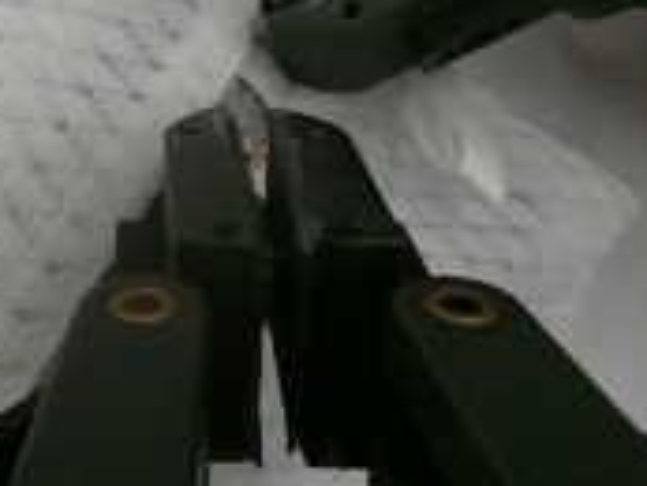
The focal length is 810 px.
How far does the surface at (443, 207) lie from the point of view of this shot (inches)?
6 inches or so.
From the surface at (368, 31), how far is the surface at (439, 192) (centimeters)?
The distance is about 4 centimeters.
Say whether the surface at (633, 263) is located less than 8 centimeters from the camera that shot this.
no
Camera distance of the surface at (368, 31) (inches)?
It's about 5 inches away.
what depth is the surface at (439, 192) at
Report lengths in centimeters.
I'd estimate 15 centimeters.
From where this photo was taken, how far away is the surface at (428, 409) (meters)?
That's 0.07 meters.
